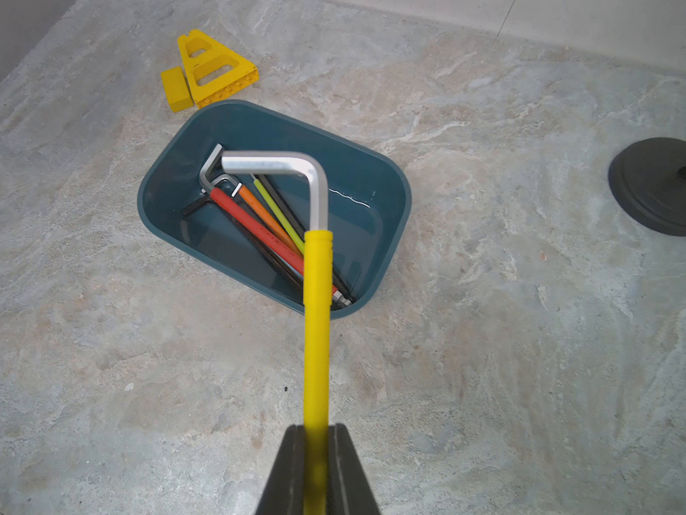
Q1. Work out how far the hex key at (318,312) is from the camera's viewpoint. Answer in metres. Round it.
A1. 0.08 meters

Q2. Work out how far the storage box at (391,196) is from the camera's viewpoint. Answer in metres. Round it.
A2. 0.31 meters

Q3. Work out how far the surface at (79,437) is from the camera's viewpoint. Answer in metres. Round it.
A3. 0.25 meters

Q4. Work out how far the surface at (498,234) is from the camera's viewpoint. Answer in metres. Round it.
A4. 0.34 meters

